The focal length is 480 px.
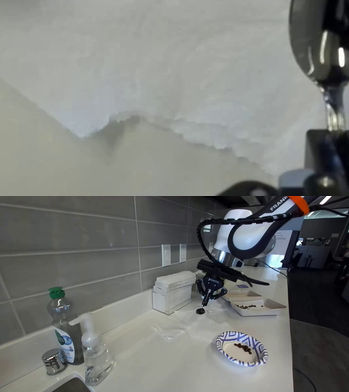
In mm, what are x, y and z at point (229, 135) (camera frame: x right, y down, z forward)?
(29, 19, 246)

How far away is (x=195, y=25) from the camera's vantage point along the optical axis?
0.753 feet

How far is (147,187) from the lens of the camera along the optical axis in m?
0.251

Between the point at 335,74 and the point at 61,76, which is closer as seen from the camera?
the point at 335,74

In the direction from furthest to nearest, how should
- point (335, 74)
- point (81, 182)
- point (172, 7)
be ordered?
1. point (81, 182)
2. point (172, 7)
3. point (335, 74)

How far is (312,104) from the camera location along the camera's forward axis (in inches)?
9.66

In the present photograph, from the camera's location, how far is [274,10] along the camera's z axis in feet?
0.757

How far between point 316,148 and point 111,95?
0.381ft

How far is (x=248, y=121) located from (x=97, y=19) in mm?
89

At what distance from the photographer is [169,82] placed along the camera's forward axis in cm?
23.6

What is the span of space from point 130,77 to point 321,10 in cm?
10.6

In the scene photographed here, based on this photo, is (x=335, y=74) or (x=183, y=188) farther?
(x=183, y=188)

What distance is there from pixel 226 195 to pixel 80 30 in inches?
5.20

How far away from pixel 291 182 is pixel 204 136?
0.113 meters

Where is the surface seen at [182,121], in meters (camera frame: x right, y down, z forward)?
(0.004, 0.012, 0.242)

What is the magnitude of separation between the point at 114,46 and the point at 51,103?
40 millimetres

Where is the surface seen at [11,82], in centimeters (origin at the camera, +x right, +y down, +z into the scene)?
(-7.3, -0.7, 23.1)

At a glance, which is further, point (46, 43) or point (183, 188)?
point (183, 188)

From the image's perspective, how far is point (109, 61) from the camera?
23.1 centimetres

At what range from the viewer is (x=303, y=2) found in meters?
0.161

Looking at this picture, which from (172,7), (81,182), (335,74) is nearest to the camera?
(335,74)

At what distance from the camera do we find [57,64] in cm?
22.9

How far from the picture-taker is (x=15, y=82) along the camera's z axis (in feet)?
0.757
